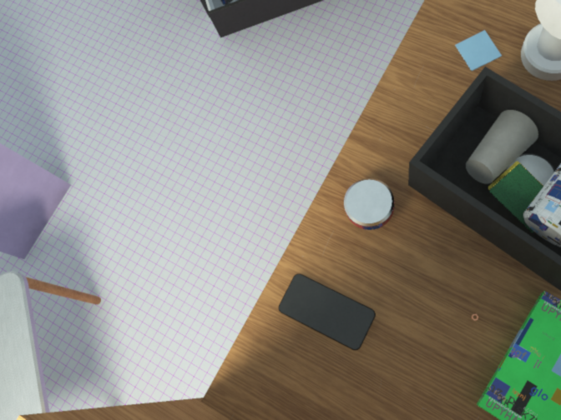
> Which is nearer in depth, the spot at (290, 182) or the book at (554, 366)?
The book at (554, 366)
> Now find how far the book at (554, 366) is from the spot at (344, 25).
Roughly 154.6cm
> How much distance separates the camera from the cup at (502, 146)?
Roughly 96.9cm
> Determine the distance from the sponge at (516, 190) to the phone at (327, 312).
Roughly 36.2cm
> How far off is the spot at (324, 154) from the cup at (502, 146)?
Roughly 111.8cm
> Determine whether the spot at (344, 25) is positioned farther from the camera than the sponge at (516, 190).
Yes
> What's the camera depth reading for the spot at (324, 154)?
Roughly 206.5cm
